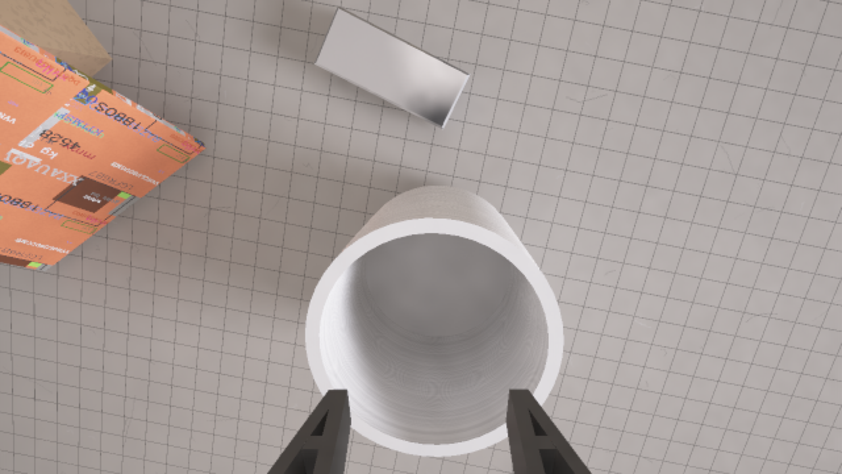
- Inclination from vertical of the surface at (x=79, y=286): 90 deg
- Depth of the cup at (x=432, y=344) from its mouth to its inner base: 7.2 cm
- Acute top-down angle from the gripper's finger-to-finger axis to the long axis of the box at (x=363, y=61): 27 deg
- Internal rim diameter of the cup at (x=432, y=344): 6.5 cm
